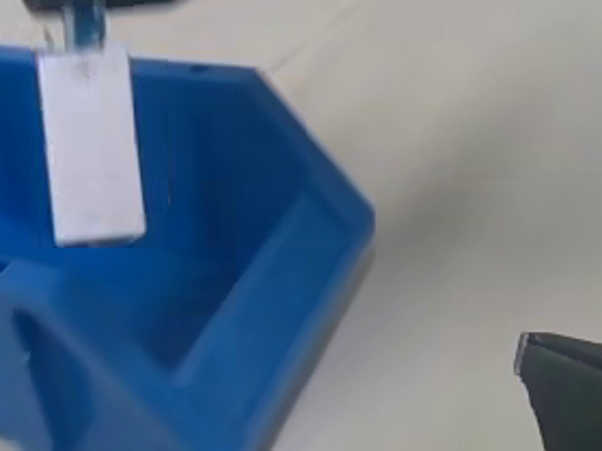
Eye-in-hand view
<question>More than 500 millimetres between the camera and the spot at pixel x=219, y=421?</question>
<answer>no</answer>
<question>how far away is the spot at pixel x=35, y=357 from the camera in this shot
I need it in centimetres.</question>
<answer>21.0 centimetres</answer>
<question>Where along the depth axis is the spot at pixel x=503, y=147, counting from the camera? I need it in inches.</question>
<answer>15.0 inches</answer>
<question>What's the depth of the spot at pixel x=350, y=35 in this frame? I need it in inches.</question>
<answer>19.5 inches</answer>
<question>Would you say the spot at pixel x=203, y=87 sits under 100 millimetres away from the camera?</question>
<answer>no</answer>
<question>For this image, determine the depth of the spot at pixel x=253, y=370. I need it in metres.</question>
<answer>0.224 metres</answer>
